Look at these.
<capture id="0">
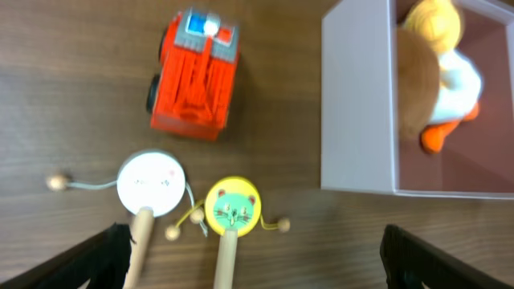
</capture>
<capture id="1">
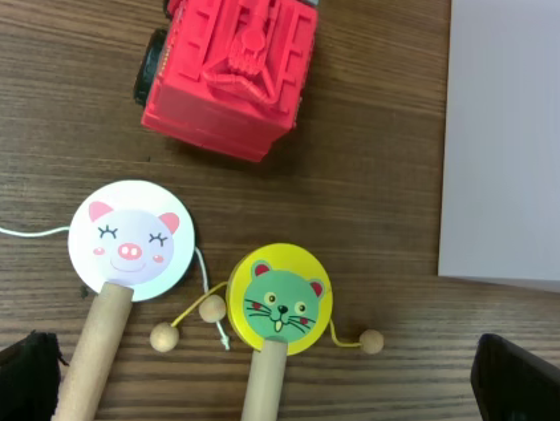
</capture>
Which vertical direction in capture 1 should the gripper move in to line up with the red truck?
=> Up
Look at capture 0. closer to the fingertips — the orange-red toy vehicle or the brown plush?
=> The orange-red toy vehicle
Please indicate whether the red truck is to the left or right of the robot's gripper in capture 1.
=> Left
